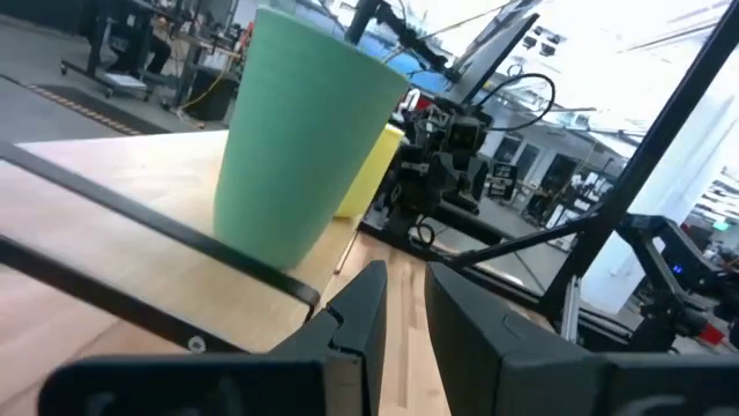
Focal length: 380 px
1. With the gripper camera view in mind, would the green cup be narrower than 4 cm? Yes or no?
no
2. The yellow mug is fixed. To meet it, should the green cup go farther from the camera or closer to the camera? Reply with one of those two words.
farther
